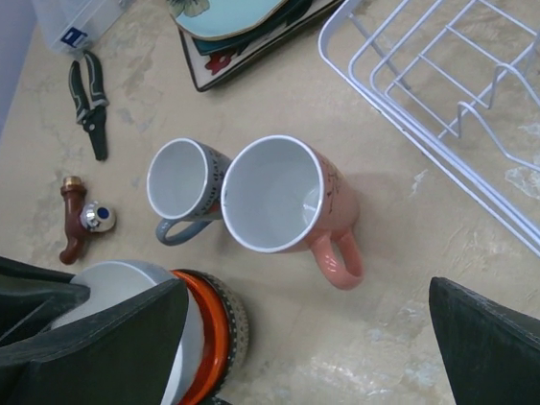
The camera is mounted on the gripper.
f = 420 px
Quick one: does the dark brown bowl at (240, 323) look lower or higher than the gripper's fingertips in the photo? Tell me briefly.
The dark brown bowl at (240, 323) is lower in the photo.

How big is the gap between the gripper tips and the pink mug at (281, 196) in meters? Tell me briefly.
approx 0.205 meters

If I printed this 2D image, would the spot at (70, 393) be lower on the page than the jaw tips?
Yes.

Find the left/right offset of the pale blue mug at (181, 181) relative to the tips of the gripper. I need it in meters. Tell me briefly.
About 0.114 meters left, I think.

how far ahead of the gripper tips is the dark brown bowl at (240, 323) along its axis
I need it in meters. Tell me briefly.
Roughly 0.091 meters.

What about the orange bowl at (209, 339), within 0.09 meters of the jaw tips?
No.

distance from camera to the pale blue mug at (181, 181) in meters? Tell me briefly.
It's 0.382 meters away.

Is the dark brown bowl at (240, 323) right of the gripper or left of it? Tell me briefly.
From what I can see, left.

